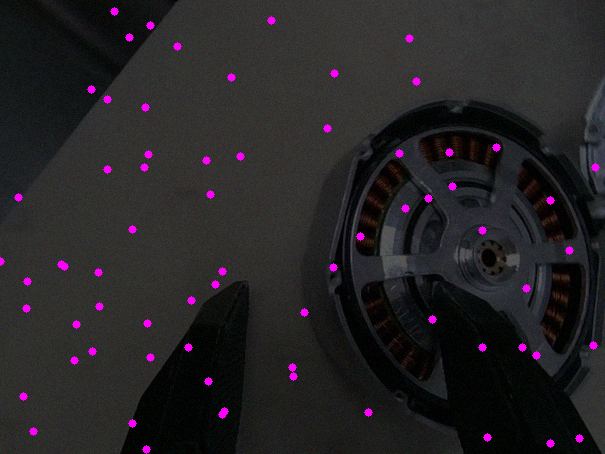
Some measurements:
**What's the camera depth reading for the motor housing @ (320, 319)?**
4.3 inches.

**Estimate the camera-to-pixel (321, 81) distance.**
4.9 inches.

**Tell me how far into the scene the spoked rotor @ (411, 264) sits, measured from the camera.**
4.0 inches.

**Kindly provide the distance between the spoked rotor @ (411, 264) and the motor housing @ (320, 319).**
1.1 inches.

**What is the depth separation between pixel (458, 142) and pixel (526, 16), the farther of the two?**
1.8 inches.

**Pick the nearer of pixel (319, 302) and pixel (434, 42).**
Pixel (319, 302).

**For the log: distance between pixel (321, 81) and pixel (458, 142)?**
1.7 inches.

